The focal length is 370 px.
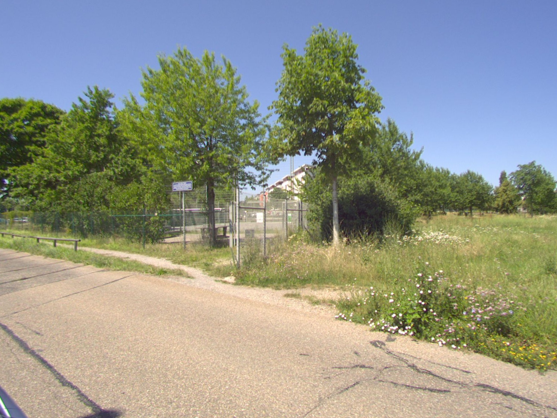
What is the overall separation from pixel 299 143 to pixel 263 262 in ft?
12.7

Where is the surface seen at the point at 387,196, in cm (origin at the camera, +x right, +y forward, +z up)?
(405, 1352, 44)

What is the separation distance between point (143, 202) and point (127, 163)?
9395 millimetres

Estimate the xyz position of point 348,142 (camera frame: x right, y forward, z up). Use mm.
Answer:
(2025, 10630, 1850)

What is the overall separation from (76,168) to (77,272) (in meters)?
20.0

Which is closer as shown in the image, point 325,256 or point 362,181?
point 325,256

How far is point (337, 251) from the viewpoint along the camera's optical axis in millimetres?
9436

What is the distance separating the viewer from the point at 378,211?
13145 millimetres

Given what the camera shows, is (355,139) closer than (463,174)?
Yes

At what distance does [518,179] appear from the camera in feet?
152

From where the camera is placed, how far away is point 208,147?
18604 millimetres

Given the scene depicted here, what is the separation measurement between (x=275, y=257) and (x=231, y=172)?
323 inches

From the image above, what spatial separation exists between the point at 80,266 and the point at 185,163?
244 inches

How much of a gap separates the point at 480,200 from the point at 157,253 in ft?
231

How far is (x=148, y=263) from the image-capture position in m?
12.0

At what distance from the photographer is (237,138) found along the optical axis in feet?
56.4

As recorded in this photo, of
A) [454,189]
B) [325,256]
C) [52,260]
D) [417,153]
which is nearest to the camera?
[325,256]

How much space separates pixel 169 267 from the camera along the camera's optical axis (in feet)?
37.2

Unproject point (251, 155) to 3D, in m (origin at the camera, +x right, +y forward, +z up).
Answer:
(-1.19, 16.79, 2.35)

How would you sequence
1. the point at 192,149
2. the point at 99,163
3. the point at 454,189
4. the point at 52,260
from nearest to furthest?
the point at 52,260
the point at 192,149
the point at 99,163
the point at 454,189

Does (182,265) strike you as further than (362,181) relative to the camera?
No

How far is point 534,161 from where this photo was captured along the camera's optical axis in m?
46.3

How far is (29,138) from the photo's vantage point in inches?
1654
